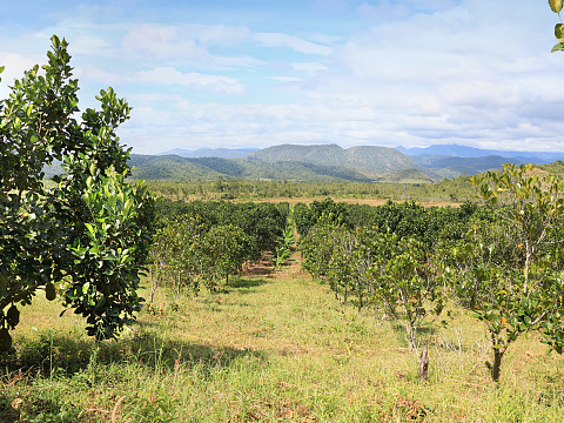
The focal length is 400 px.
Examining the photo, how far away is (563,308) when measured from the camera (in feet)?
22.7

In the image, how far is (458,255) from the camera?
8.18 meters

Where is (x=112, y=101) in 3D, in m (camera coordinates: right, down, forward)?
(-3.39, -2.17, 8.39)

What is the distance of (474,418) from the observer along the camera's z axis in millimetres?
6112

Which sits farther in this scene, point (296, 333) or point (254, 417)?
point (296, 333)

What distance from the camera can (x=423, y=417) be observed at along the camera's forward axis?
648 cm

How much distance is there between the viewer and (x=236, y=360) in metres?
9.17

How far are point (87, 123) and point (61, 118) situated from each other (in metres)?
0.46

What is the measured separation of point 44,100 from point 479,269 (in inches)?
353

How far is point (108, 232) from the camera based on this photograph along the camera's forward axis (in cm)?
729

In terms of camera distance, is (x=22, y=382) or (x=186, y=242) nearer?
(x=22, y=382)

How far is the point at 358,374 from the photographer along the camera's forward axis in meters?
8.83

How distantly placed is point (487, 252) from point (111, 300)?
770cm

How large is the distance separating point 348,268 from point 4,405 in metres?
19.8

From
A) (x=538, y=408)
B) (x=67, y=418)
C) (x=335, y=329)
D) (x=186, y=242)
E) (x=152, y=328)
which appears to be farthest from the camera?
(x=186, y=242)

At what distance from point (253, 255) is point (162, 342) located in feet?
116

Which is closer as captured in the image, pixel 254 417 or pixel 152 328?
pixel 254 417

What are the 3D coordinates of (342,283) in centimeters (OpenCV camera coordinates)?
(379, 455, 2452)

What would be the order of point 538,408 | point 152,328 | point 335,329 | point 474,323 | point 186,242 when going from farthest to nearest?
point 186,242 > point 474,323 > point 335,329 > point 152,328 > point 538,408

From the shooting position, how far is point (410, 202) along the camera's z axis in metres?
44.0

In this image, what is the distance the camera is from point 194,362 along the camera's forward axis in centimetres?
885

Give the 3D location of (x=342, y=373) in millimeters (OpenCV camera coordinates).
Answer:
(1393, 3703, 8878)

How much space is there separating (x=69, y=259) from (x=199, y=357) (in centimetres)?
378
